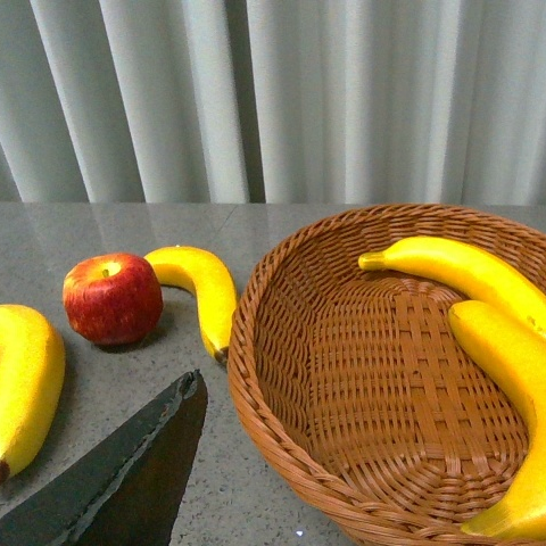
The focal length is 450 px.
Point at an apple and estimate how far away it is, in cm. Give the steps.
Position in the image: (112, 290)
Opposite edges: (105, 255), (120, 344)
Apparent size = √((120 - 105)² + (344 - 255)²) = 90 px
True size ≈ 7.1 cm
Distance = focal length × true size / apparent size = 450 × 7.1 / 90 = 35.5 cm
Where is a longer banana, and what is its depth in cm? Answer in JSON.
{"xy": [457, 264], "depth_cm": 38.7}
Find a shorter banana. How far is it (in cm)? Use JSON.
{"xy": [190, 267], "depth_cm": 40.7}
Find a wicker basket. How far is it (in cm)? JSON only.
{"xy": [358, 397], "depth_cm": 29.7}
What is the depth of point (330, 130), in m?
0.63
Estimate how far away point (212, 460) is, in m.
0.27
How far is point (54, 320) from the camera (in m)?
0.39
